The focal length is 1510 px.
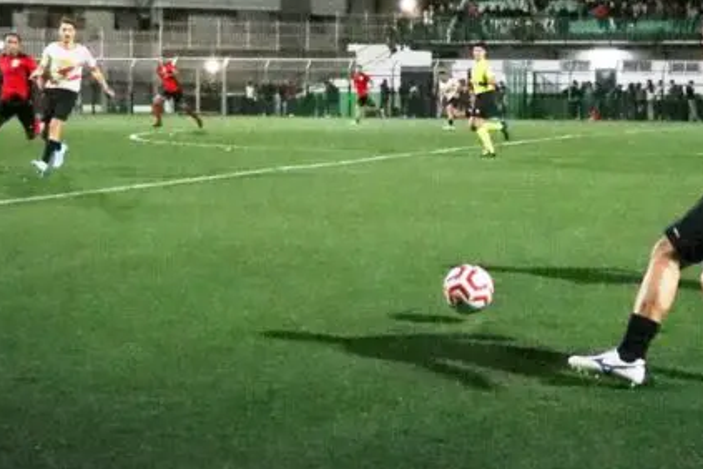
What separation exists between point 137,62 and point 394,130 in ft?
80.6

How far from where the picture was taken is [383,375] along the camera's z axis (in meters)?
7.46

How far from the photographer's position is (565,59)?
189 feet

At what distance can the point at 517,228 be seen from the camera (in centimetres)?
1431

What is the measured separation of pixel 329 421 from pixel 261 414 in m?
0.33

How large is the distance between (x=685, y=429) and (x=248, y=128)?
1406 inches

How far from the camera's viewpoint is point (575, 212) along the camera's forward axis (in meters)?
16.1

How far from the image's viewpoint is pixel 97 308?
9.63 meters

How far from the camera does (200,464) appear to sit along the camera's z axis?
580 cm

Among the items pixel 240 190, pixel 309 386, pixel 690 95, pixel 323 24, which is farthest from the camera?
pixel 323 24

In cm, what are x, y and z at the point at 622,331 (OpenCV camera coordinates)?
(155, 56, 859)

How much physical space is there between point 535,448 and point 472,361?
1.87m

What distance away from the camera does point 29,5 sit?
248ft

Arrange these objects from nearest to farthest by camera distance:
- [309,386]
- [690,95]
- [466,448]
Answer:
[466,448] < [309,386] < [690,95]

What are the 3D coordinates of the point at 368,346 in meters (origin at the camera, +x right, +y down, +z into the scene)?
(0.09, 0.60, 8.23)

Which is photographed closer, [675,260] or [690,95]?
[675,260]

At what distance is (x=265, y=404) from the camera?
6.82 metres

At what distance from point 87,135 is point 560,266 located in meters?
25.9

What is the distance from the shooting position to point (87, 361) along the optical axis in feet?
25.9

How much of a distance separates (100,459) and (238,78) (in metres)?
57.0

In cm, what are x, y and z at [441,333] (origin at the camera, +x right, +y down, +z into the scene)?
(51, 56, 862)

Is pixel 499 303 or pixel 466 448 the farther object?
pixel 499 303

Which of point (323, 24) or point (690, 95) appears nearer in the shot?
point (690, 95)
